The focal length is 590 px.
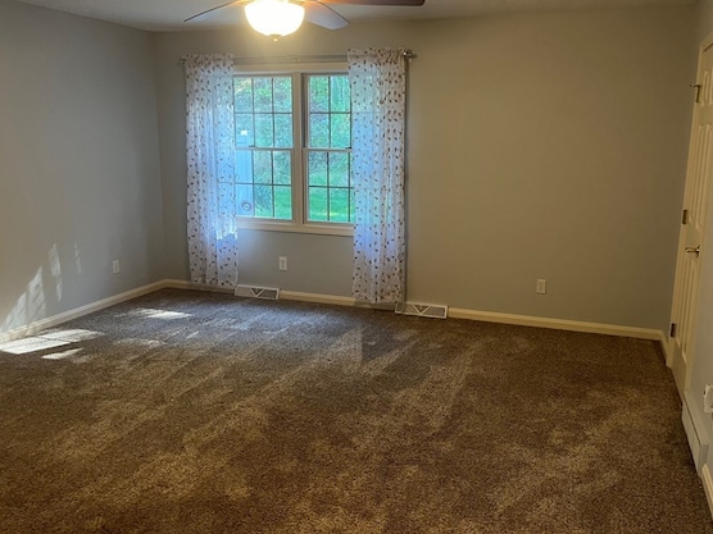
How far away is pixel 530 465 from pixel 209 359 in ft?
7.50

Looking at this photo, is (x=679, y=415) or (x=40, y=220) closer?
(x=679, y=415)

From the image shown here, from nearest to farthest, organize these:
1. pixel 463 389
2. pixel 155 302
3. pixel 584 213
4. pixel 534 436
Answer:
pixel 534 436, pixel 463 389, pixel 584 213, pixel 155 302

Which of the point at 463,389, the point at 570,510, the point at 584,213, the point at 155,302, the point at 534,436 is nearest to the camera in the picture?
the point at 570,510

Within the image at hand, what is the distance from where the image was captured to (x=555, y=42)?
4.38m

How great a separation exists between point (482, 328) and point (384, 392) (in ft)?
4.90

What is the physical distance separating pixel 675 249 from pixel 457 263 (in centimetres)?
166

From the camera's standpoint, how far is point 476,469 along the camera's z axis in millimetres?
2794

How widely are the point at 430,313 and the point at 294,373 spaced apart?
1631 millimetres

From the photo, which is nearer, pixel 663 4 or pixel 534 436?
pixel 534 436

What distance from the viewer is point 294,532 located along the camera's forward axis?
2.37 m

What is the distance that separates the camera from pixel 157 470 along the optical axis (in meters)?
2.81

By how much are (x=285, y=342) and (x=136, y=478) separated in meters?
1.83

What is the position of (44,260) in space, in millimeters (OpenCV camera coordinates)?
(-2467, -53, 4731)

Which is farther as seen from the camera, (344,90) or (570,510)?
(344,90)

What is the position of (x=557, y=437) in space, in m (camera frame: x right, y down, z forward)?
(1.05, 0.89, 3.07)

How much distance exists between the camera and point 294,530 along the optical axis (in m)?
2.38

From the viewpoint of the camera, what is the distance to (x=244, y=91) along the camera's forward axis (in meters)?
5.47

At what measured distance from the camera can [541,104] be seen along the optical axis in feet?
14.8

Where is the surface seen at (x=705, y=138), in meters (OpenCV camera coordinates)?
(2.04, -0.75, 3.38)

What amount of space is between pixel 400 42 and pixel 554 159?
1567 millimetres

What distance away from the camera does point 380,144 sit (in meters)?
4.93

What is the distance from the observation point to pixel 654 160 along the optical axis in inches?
169
